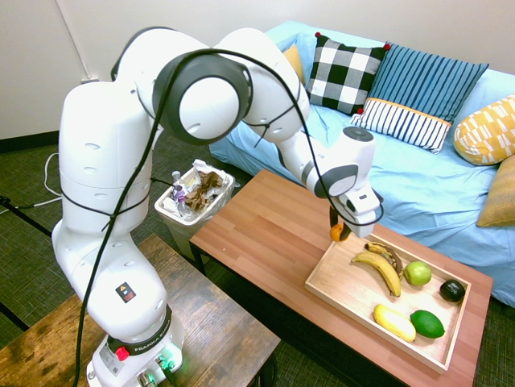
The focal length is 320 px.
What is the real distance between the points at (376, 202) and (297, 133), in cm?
35.4
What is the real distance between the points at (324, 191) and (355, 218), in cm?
16.7
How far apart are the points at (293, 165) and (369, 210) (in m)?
0.221
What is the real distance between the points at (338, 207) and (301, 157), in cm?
22.1
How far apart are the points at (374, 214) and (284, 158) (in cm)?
26.1
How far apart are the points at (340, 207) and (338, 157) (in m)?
0.208
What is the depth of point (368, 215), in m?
0.782
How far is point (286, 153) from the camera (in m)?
0.745
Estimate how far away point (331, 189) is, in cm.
69.2
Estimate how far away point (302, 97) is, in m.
0.513
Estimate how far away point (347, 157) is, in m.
0.694
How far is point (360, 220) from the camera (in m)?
0.779
